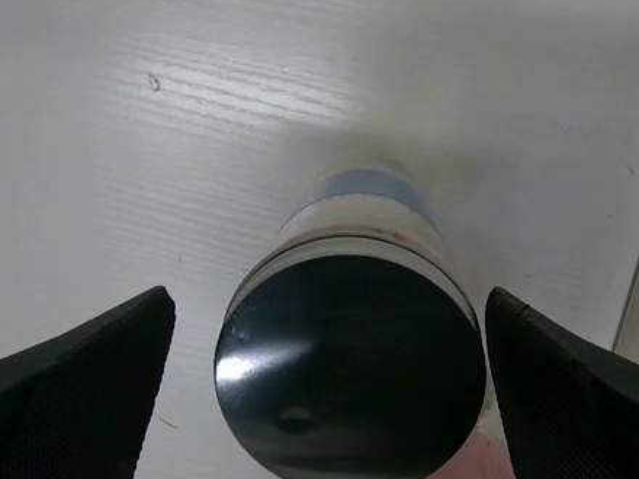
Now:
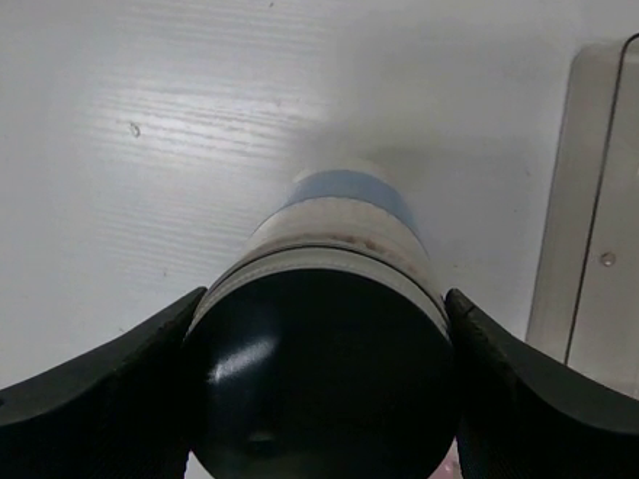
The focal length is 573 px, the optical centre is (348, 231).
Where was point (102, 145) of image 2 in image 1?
[113, 99]
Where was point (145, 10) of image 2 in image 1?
out of view
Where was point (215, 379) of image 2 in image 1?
moved
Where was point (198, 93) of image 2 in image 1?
[233, 42]
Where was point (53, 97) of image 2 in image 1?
[57, 37]
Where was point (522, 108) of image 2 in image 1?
[633, 88]
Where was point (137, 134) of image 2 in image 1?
[156, 88]
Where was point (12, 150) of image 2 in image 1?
[7, 97]
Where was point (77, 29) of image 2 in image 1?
out of view
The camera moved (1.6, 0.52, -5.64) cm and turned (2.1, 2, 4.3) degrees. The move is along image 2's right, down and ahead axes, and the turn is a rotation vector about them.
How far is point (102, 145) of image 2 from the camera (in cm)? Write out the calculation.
Same point in image 1: (113, 99)
Lens distortion: small
Corrected for the turn = (113, 99) rotated by (-2.1, -2, -4.3) degrees = (83, 138)
Disparity in x = 83 − 102 = -19 px
Pixels from centre = 83 − 348 = -265 px
Depth = (focal length × move right − pixels from centre × move ahead) ÷ disparity = (573 × 1.6 − (-265) × (-5.64)) ÷ (-19) = (916.8 − 1494.6) ÷ (-19) = -577.8 ÷ (-19) = 30.4 cm
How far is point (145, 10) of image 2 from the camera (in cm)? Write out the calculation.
Same point in image 1: out of view, so can't triangulate
Estimated depth ≈ 29.5 cm
